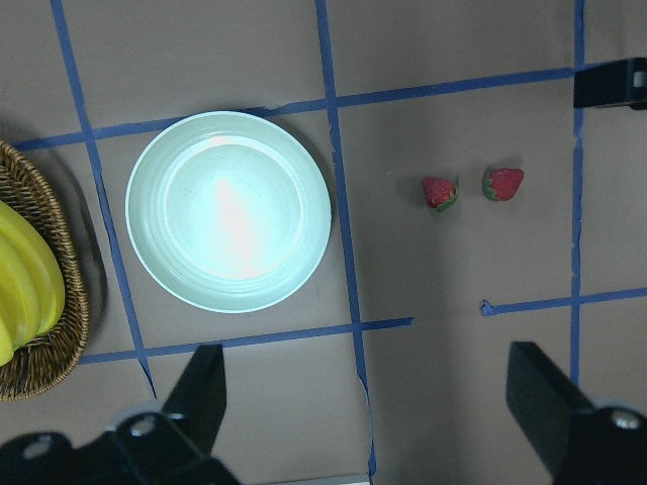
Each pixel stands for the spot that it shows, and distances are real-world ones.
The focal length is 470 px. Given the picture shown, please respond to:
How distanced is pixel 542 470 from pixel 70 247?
585 mm

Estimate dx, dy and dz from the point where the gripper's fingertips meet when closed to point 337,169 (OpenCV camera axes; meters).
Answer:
(-0.006, -0.110, 0.311)

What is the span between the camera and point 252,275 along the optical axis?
48.9cm

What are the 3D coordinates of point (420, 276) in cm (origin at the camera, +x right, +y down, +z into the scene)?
(9.4, 3.8, 50.2)

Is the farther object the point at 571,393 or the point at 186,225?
the point at 186,225

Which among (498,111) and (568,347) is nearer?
(498,111)

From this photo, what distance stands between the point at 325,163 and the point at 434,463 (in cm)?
37.9

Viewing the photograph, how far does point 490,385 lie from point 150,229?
40.7cm

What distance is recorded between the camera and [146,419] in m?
0.100

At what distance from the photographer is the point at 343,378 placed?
0.532 metres

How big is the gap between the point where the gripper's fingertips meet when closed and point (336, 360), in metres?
0.378

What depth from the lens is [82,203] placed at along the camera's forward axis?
47.4 centimetres

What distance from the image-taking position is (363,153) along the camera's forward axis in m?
0.466

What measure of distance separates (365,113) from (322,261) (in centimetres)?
15.5

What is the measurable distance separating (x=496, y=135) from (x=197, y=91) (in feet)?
0.959

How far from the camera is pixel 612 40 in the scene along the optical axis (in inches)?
17.48

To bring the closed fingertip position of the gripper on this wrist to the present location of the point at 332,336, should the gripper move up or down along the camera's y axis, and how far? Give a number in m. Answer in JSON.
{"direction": "down", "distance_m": 0.067}

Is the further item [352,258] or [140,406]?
[140,406]

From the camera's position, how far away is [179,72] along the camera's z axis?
0.443m

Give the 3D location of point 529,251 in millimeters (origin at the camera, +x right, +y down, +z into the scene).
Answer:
(208, 11, 497)

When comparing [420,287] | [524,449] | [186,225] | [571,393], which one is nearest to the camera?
[571,393]

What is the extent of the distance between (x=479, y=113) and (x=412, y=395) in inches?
12.41

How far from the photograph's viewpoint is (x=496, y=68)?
0.448 meters

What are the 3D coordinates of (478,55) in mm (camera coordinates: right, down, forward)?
(139, -175, 445)

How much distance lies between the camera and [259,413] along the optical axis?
54.2 cm

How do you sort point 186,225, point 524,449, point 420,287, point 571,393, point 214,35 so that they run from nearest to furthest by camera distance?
1. point 571,393
2. point 214,35
3. point 186,225
4. point 420,287
5. point 524,449

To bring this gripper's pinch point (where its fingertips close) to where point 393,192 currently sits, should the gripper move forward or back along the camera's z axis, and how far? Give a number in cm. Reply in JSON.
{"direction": "forward", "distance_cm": 31.8}
